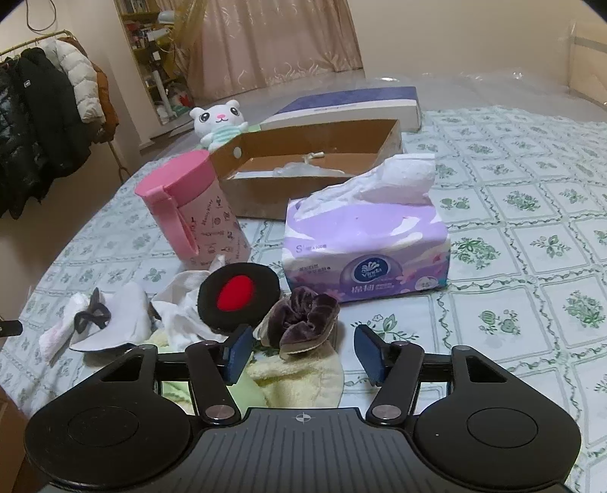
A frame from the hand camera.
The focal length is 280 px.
How far from the camera would you say the spot at pixel <139, 219> is? (Unit: centimeters) -> 53.0 centimetres
The spot at pixel <505, 335> vs the spot at pixel <158, 219>, which is nearer the lens? -> the spot at pixel <505, 335>
In this image, which is closer: the spot at pixel <530, 249> or the spot at pixel <499, 82>? -> the spot at pixel <530, 249>
